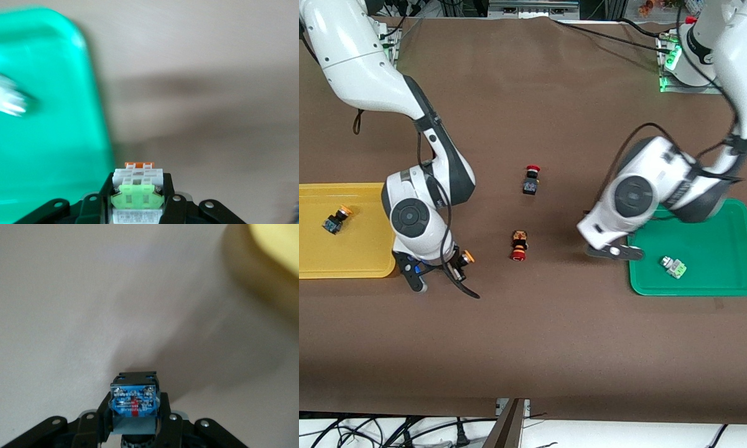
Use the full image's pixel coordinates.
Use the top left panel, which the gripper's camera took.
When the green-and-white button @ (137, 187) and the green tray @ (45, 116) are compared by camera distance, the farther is the green tray.
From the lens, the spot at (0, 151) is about 26.0 centimetres away.
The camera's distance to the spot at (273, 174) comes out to 25.0 centimetres.
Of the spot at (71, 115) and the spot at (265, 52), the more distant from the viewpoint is the spot at (71, 115).
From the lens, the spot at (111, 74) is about 21.8 centimetres away.
